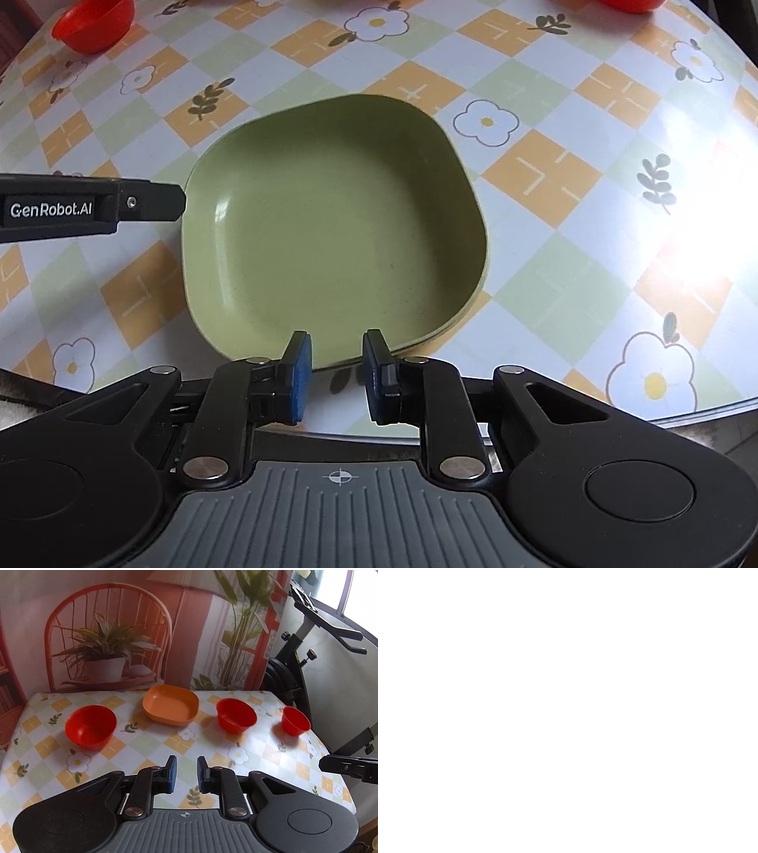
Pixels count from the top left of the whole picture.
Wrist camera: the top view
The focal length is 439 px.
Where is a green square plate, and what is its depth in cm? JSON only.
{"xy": [332, 227], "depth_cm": 22.7}
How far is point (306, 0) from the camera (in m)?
0.397
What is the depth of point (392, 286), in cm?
19.4
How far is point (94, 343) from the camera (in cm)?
24.3
